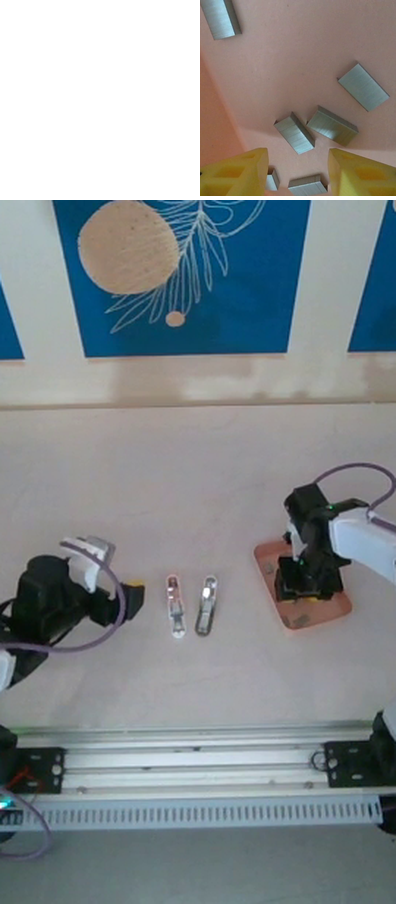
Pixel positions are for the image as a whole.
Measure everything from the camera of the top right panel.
Hey, is the hand aimed at the pink tray at (300, 49) to within about 2.4 centimeters? nope
